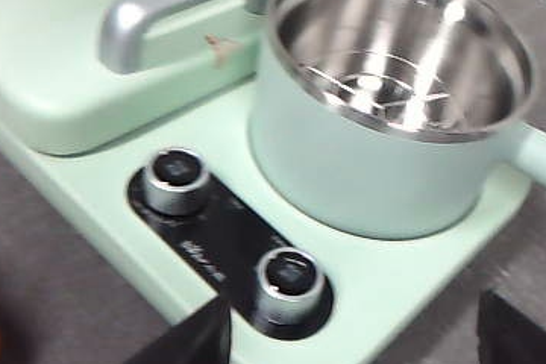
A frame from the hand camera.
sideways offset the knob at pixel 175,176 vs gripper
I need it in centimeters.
9.4 to the left
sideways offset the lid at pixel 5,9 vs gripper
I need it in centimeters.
20.2 to the left
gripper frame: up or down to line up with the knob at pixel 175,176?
down
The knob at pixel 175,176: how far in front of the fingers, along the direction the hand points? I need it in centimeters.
22.5
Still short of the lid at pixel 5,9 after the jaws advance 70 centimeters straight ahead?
No.
